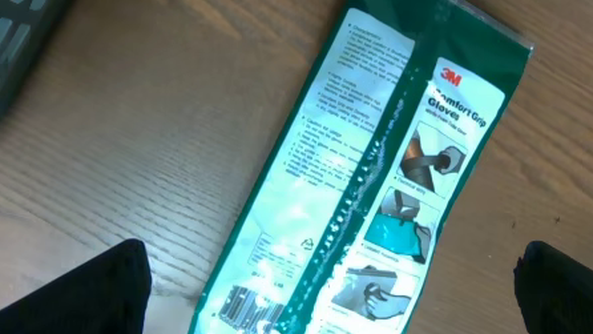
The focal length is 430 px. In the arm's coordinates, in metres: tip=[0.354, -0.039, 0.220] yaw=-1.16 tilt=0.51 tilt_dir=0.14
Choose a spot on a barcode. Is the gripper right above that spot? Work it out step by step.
Barcode: at (251, 312)
Where the gripper would land: (285, 172)
Offset right in the picture ≈ -0.021 m
Offset up in the picture ≈ -0.090 m
Picture right, in the arm's axes = (cos(yaw), sin(yaw)) = (cos(-1.16), sin(-1.16)) = (0.399, -0.917)
Picture up, in the arm's axes = (-sin(yaw), cos(yaw)) = (0.917, 0.399)
Move = offset right · picture right + offset up · picture up = -0.021 · (0.399, -0.917) + (-0.090) · (0.917, 0.399) = (-0.091, -0.017) m
Goal = tip + move = (0.354, -0.039) + (-0.091, -0.017) = (0.263, -0.056) m
Distance to move = √((-0.091)² + (-0.017)²) = 0.093 m
Lined up (within 0.02 m)? 0.093 ≥ 0.02, so no
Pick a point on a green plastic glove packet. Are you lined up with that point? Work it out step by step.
Green plastic glove packet: at (317, 284)
Where the gripper would land: (285, 172)
Offset right in the picture ≈ 0.021 m
Offset up in the picture ≈ -0.071 m
Picture right, in the arm's axes = (cos(yaw), sin(yaw)) = (cos(-1.16), sin(-1.16)) = (0.399, -0.917)
Picture up, in the arm's axes = (-sin(yaw), cos(yaw)) = (0.917, 0.399)
Move = offset right · picture right + offset up · picture up = 0.021 · (0.399, -0.917) + (-0.071) · (0.917, 0.399) = (-0.057, -0.048) m
Goal = tip + move = (0.354, -0.039) + (-0.057, -0.048) = (0.297, -0.087) m
Distance to move = √((-0.057)² + (-0.048)²) = 0.075 m
Lined up (within 0.02 m)? 0.075 ≥ 0.02, so no
